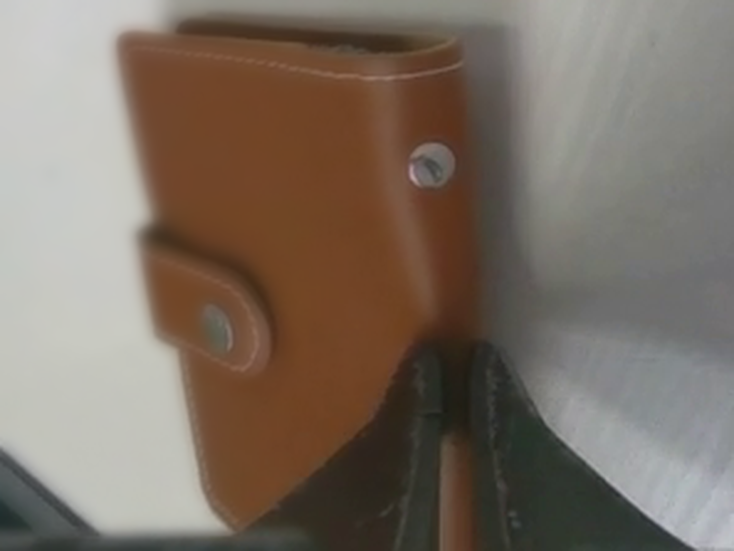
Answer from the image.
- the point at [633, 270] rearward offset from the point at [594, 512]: 6 centimeters
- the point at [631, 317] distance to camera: 15 centimeters
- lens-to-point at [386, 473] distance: 10 centimeters
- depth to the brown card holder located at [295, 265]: 16 centimeters
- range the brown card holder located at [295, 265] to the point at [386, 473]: 7 centimeters
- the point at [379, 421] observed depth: 11 centimeters
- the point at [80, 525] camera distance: 29 centimeters
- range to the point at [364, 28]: 16 centimeters
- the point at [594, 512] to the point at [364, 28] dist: 10 centimeters
